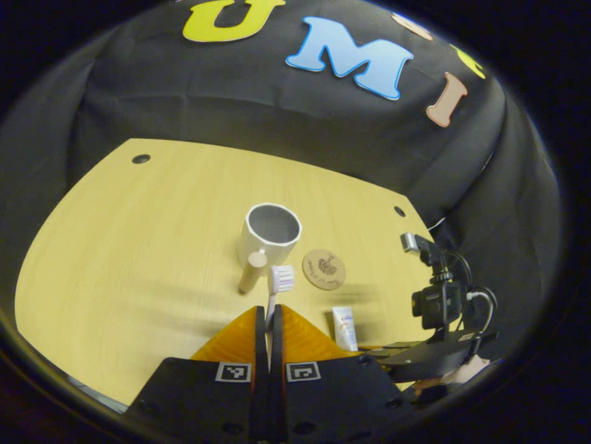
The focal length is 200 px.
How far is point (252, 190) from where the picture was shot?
0.488m

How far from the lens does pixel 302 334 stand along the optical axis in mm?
97

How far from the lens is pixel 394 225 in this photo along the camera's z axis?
1.993 ft

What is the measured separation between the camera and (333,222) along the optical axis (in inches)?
19.83

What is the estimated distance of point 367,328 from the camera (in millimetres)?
314

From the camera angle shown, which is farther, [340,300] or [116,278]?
[340,300]

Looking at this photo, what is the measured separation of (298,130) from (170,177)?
0.437 m

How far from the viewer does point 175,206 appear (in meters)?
0.366

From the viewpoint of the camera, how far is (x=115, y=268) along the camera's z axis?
22.1 centimetres

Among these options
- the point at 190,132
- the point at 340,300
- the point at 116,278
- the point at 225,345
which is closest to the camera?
the point at 225,345

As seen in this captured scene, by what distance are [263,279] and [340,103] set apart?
0.622 m

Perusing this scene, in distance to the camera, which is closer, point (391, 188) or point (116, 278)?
point (116, 278)

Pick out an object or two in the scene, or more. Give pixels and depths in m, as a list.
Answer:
- cup [270, 234]: 0.357 m

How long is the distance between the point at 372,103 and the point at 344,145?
21.3cm

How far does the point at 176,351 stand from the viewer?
0.597ft

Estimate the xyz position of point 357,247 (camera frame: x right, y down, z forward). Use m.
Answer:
(0.156, 0.070, 0.468)

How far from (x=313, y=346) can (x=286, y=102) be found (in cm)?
66.7

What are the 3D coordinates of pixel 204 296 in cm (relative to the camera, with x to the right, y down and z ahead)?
(-13.8, 13.3, 26.4)
